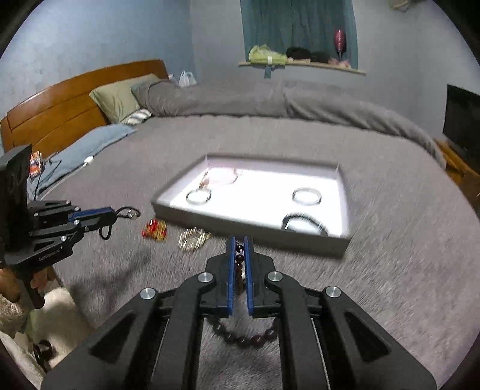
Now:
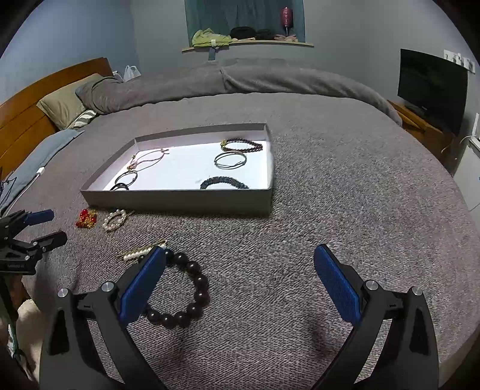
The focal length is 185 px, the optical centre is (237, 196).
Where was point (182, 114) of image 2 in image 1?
[248, 134]
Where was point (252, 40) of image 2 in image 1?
[307, 61]
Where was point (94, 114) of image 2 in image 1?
[148, 114]
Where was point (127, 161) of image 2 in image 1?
[196, 176]
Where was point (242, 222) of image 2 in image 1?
[321, 261]
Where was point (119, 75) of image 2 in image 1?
[175, 80]
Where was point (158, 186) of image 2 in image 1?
[236, 211]
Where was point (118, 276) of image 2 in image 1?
hidden
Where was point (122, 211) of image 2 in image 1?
[200, 232]
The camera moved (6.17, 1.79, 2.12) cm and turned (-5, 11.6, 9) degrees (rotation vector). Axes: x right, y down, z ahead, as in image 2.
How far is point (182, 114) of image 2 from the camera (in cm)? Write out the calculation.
In image 1: (248, 134)
Lens distortion: too large to triangulate
Depth by eye ~ 54.9 cm
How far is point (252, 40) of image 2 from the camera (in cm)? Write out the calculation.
In image 1: (307, 61)
Lens distortion: too large to triangulate
Depth by eye ~ 161.3 cm
